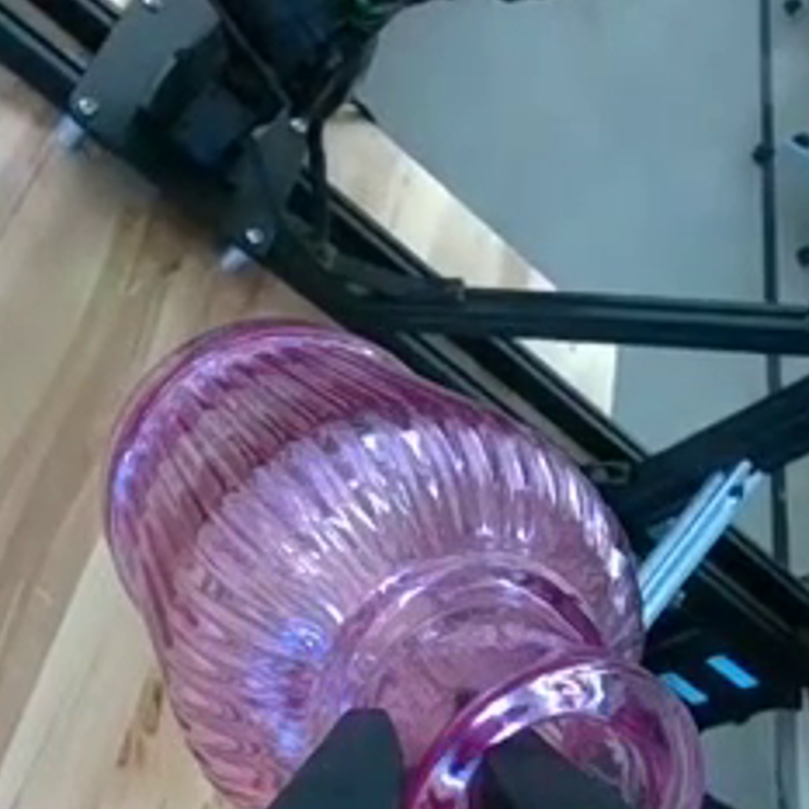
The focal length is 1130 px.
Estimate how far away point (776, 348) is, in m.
0.622
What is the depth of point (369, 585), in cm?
12.2
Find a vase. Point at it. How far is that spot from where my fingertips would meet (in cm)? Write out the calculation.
Where the fingertips would meet: pixel (444, 768), depth ≈ 11.0 cm
Vase: pixel (369, 546), depth ≈ 12.5 cm
Ahead = object depth - fingertip depth = 12.5 - 11.0 = 1.5 cm
Right of the fingertips ≈ -0.7 cm
Down from the fingertips ≈ -2.2 cm
Total distance = √(ahead² + right² + down²) = √(1.5² + (-0.7)² + (-2.2)²) = 2.8 cm
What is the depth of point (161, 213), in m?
0.606
